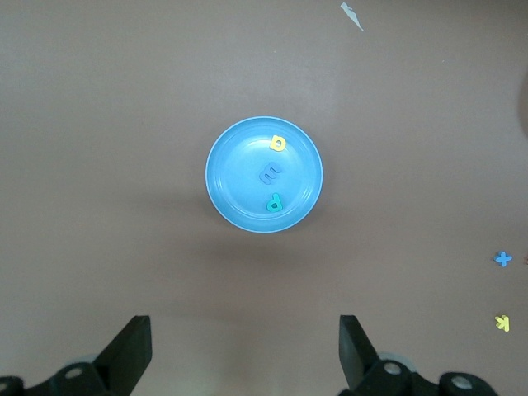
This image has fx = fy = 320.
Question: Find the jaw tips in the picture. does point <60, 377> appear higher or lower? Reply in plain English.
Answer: Point <60, 377> is lower in the picture.

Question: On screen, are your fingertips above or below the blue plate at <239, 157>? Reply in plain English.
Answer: The fingertips appear below the blue plate at <239, 157> in the image.

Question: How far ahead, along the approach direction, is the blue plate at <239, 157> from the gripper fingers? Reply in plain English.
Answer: Along where the gripper points, the separation between its tips and the blue plate at <239, 157> is 39.6 centimetres.

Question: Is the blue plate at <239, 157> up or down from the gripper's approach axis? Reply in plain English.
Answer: To aim directly at the blue plate at <239, 157>, the end effector must shift, in its own frame, up.

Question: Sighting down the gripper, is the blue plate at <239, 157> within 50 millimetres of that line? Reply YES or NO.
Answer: NO

